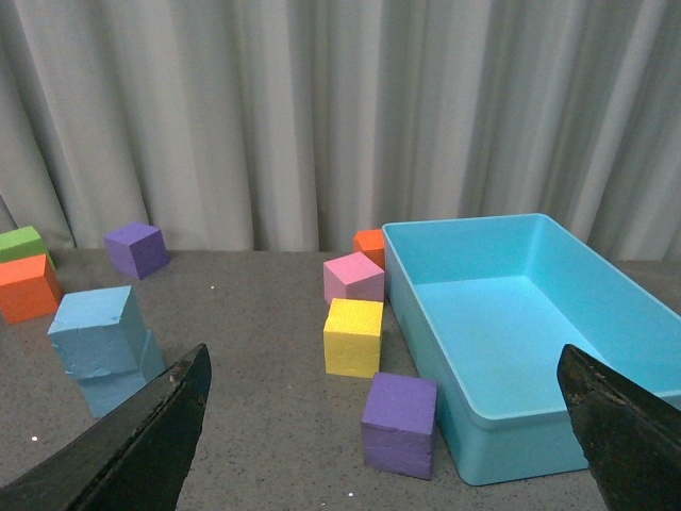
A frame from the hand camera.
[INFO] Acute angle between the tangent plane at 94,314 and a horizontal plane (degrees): 1
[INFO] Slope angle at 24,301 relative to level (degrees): 89
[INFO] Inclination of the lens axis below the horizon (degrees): 29
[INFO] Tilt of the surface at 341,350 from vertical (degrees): 2
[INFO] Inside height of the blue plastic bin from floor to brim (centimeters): 9.8
